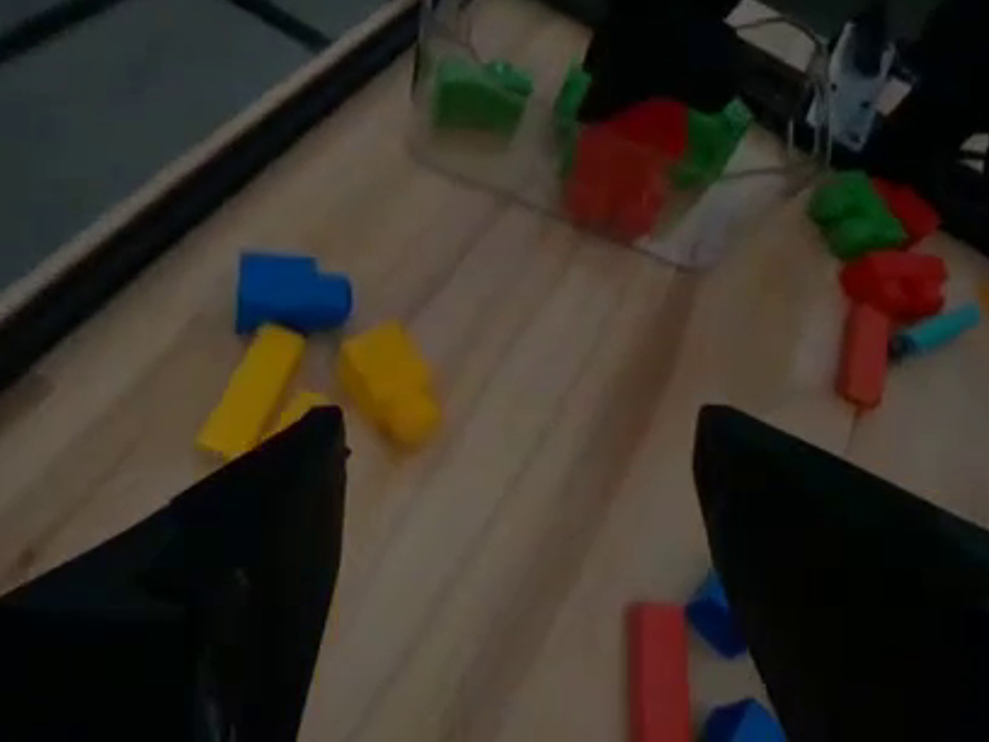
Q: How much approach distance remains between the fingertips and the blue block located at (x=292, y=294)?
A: 0.279m.
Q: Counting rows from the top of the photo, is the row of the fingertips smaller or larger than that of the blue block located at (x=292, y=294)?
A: Larger.
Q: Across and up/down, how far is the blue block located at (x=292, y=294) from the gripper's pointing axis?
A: Left 0.097m and down 0.071m.
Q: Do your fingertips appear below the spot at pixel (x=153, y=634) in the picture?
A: No.
